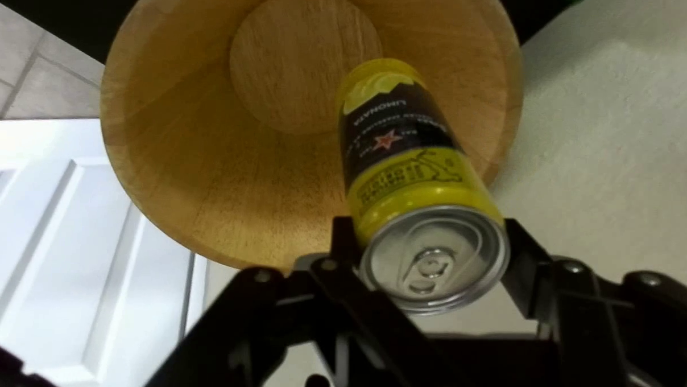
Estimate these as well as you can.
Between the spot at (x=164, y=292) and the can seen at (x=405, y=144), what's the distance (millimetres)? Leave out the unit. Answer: 828
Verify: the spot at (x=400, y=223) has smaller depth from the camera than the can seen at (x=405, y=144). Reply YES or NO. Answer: YES
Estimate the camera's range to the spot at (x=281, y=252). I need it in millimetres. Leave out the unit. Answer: 377
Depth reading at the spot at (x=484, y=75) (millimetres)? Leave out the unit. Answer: 323
